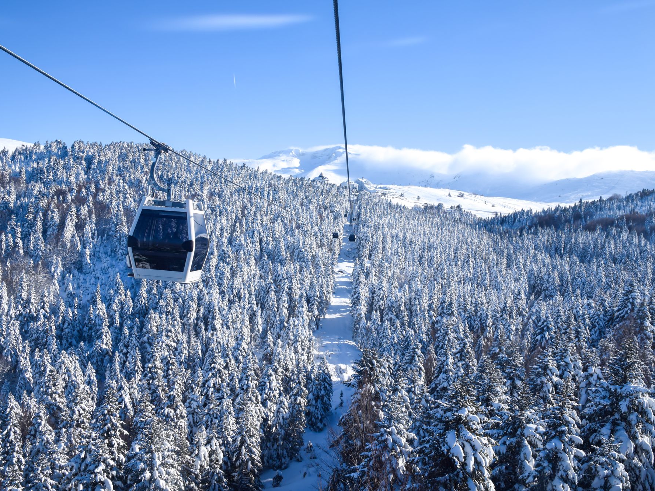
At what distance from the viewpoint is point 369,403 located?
25541mm

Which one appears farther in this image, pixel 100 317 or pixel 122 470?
pixel 100 317

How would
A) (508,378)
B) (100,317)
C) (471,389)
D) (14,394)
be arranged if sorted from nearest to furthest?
(471,389) < (508,378) < (14,394) < (100,317)

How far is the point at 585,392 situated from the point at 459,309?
3840cm

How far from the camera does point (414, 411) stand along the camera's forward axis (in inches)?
956

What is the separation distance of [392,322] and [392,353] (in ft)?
51.1

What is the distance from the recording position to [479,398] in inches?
766

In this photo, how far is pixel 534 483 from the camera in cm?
1456

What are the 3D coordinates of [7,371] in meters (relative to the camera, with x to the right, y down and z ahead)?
(-53.97, 21.32, 65.09)

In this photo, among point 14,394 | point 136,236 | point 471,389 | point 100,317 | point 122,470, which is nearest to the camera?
point 136,236

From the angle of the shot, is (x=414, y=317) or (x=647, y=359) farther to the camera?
(x=414, y=317)

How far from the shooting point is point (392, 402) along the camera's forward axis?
19465 mm

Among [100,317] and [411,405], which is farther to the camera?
[100,317]

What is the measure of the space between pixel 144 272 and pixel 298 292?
6674 cm

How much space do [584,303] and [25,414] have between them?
7326 cm

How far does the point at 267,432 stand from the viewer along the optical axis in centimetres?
3458

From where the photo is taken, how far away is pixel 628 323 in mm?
42781

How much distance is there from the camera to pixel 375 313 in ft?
239

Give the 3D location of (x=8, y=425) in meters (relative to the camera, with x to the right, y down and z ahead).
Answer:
(-28.26, 16.02, 34.15)

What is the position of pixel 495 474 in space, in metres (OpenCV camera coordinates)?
(7.08, 9.65, 15.63)

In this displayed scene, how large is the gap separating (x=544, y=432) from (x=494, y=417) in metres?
2.78

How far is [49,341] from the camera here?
64.8 metres

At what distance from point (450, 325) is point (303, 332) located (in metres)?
21.8
